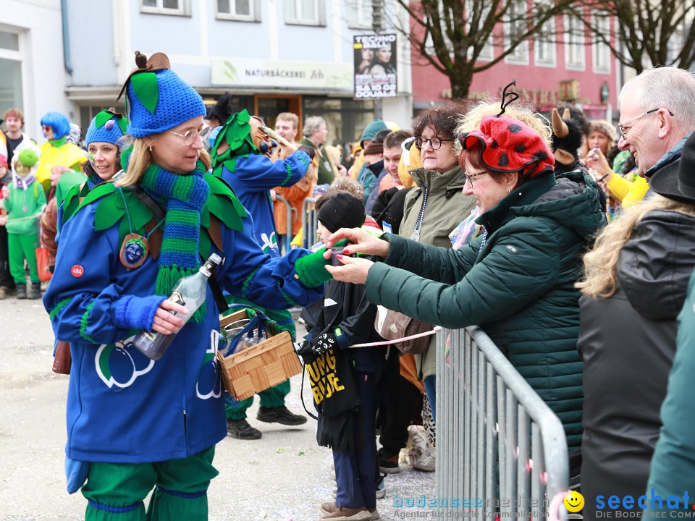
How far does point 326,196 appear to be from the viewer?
375 cm

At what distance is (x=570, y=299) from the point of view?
2820 mm

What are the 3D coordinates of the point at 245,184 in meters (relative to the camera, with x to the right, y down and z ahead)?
(-0.70, -0.53, 5.99)

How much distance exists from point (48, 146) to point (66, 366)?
23.8ft

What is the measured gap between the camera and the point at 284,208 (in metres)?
10.1

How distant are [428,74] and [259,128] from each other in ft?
75.6

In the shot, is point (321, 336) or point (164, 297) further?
point (321, 336)

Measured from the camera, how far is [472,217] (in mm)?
4063

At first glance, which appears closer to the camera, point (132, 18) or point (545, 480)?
point (545, 480)

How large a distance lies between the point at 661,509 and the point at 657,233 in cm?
62

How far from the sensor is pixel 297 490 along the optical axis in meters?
4.98

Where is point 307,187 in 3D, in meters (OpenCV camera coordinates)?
(-0.45, -0.82, 9.64)

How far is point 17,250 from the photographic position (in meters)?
11.3

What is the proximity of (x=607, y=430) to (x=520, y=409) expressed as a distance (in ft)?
0.69

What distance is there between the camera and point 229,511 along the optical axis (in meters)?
4.68

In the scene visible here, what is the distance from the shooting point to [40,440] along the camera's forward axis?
231 inches

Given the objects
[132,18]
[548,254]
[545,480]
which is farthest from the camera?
[132,18]

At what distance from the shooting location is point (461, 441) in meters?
2.97

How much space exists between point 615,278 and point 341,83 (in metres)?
24.0

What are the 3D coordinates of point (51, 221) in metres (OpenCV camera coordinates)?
(-2.24, -0.30, 6.53)

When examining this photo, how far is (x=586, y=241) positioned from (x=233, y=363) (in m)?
1.38

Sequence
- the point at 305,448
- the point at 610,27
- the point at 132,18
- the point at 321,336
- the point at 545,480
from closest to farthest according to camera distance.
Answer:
the point at 545,480
the point at 321,336
the point at 305,448
the point at 132,18
the point at 610,27

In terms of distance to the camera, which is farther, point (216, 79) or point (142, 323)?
point (216, 79)
